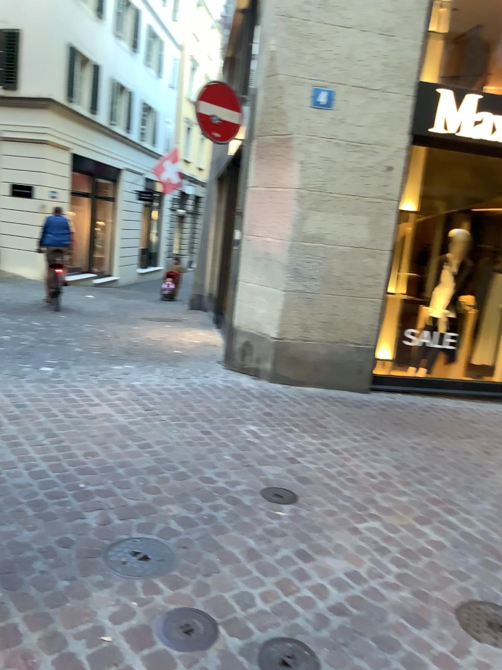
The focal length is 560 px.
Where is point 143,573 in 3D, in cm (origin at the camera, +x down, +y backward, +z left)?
(92, -208, 40)

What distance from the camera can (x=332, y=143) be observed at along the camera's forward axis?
4758 millimetres

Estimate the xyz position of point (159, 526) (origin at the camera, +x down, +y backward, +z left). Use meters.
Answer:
(0.86, -2.41, 0.39)

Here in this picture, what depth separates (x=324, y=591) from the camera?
7.04 feet

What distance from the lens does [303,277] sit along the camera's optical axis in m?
5.00

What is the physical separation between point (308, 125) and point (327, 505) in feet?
10.8

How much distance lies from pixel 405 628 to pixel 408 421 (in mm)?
2690

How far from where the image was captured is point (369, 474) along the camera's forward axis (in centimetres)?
338

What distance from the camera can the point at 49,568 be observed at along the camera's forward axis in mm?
2020

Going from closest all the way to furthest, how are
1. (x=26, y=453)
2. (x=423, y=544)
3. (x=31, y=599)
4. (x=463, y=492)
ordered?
1. (x=31, y=599)
2. (x=423, y=544)
3. (x=26, y=453)
4. (x=463, y=492)

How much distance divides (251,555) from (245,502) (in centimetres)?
45

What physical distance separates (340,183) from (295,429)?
2.16 m

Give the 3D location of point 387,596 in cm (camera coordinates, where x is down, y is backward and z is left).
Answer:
(106, -218, -54)

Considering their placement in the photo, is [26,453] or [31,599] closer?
[31,599]

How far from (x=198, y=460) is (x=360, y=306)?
7.80 feet

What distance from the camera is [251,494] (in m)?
2.86

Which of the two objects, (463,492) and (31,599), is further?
(463,492)

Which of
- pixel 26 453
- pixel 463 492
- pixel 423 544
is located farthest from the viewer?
pixel 463 492

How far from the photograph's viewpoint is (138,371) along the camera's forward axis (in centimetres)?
474

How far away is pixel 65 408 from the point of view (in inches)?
143

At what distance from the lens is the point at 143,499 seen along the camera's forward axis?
103 inches

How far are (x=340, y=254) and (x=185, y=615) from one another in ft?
11.6
